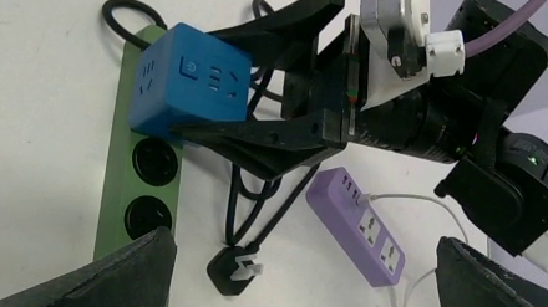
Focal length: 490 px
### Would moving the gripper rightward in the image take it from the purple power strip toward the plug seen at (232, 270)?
no

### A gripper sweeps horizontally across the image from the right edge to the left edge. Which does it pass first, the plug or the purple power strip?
the purple power strip

